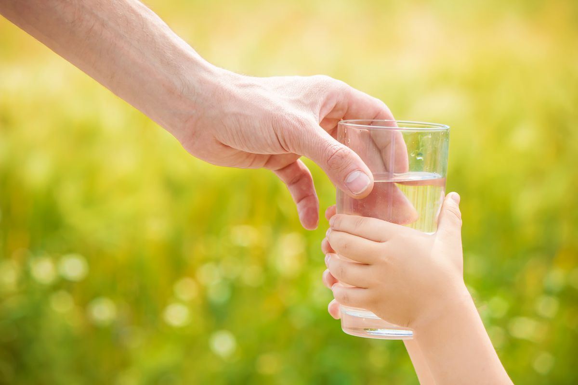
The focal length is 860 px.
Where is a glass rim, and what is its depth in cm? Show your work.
Position in the image: (398, 122)
Opposite edges: (339, 122), (449, 127)
Span in pixels = √((449 − 339)² + (127 − 122)²) = 110 px
Actual span ≈ 6.9 cm
Distance = focal length × actual span ÷ span in pixels = 860 × 6.9 ÷ 110 = 53.9 cm
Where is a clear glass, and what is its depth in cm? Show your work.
Position in the image: (394, 191)
Opposite edges: (373, 336), (404, 121)
Span in pixels = √((404 − 373)² + (336 − 121)²) = 217 px
Actual span ≈ 13.2 cm
Distance = focal length × actual span ÷ span in pixels = 860 × 13.2 ÷ 217 = 52.3 cm
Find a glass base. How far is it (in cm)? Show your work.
Position in the image: (370, 326)
Opposite edges: (341, 317), (413, 338)
Span in pixels = √((413 − 341)² + (338 − 317)²) = 75 px
Actual span ≈ 4.7 cm
Distance = focal length × actual span ÷ span in pixels = 860 × 4.7 ÷ 75 = 53.9 cm
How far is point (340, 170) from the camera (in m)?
0.522
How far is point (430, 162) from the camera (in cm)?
52.2
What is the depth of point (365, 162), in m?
0.532
